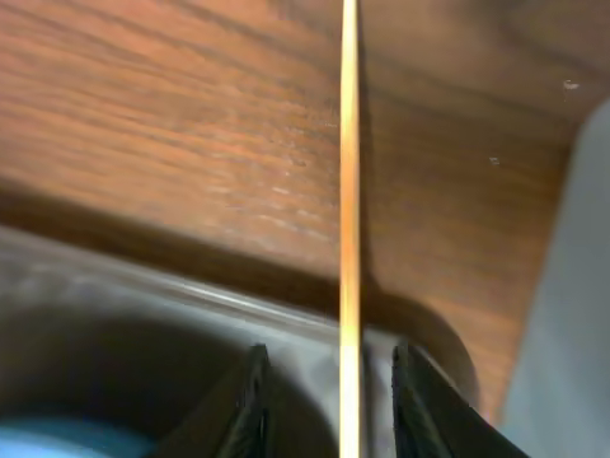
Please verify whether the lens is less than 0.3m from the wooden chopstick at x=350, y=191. yes
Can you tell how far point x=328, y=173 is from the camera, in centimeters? Its depth is about 16.7cm.
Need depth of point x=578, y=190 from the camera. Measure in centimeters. About 15.9cm.
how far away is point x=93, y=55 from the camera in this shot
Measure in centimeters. It's 17.2cm away.
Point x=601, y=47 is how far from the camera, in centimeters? 15.8cm, roughly.
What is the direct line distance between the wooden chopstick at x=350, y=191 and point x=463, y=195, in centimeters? It comes to 4.6cm.
